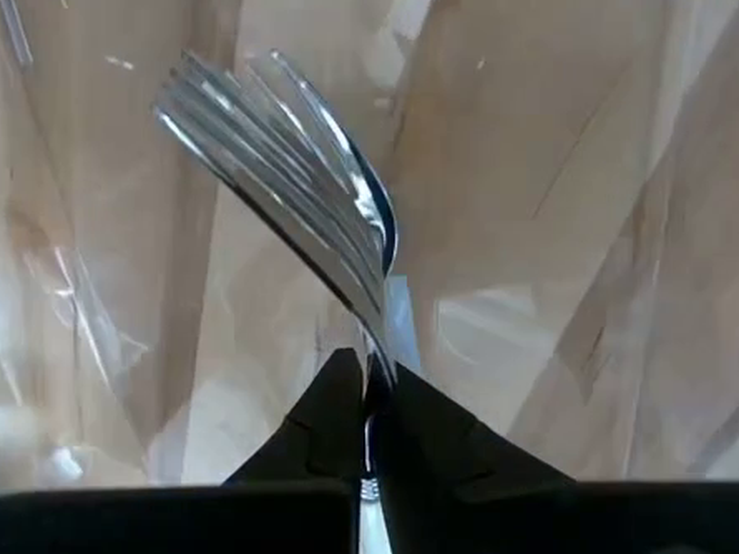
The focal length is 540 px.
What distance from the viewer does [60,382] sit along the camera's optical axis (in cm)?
18.3

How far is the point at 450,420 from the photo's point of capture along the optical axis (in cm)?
7.5

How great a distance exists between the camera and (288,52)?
0.372 ft

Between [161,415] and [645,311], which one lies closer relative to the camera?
[645,311]

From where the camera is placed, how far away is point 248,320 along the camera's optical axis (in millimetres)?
147

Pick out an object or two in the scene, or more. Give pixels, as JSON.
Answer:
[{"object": "fork", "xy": [279, 165]}]

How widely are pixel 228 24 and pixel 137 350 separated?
0.103 meters

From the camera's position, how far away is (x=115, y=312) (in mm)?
161

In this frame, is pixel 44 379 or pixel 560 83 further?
pixel 44 379

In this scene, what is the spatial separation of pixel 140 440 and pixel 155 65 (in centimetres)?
12.8

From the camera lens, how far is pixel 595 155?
10.7 cm

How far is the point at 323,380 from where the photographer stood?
3.47 inches

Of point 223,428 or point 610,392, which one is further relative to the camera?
point 223,428

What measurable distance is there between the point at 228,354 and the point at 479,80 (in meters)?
0.100

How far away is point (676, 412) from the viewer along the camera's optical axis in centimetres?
12.6

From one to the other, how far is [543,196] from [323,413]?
6.7cm

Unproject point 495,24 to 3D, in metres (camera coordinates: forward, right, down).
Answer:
(0.102, 0.023, -0.047)

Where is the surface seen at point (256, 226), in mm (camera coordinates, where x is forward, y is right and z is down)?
(134, -29, -13)
